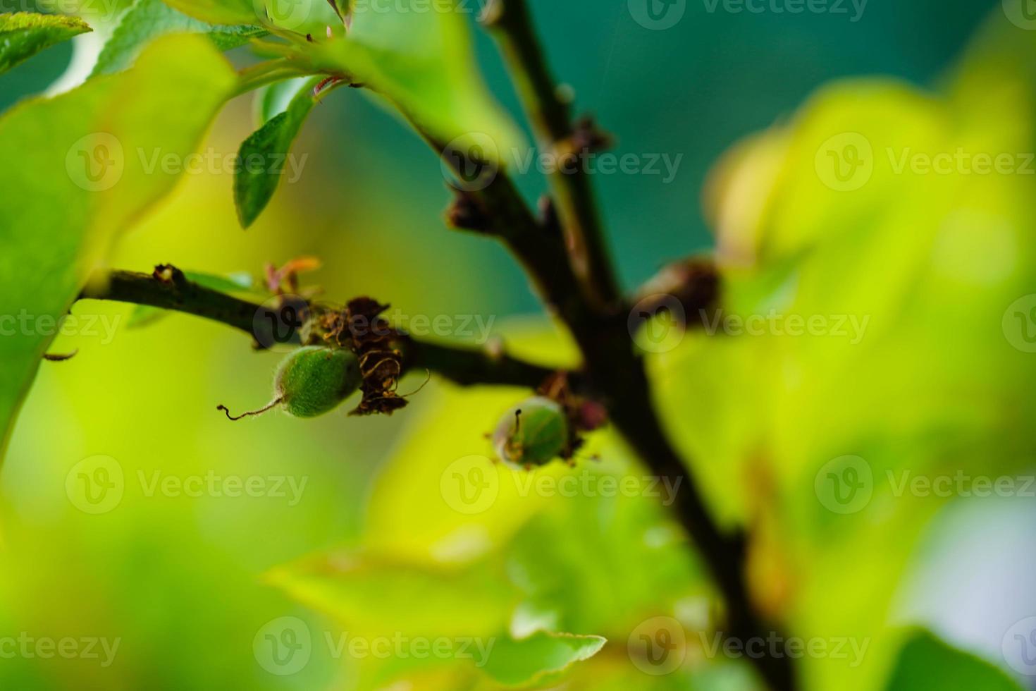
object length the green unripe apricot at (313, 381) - 1.9 cm
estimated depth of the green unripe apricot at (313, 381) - 18.9 cm
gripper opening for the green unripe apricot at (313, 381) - 0.9 cm
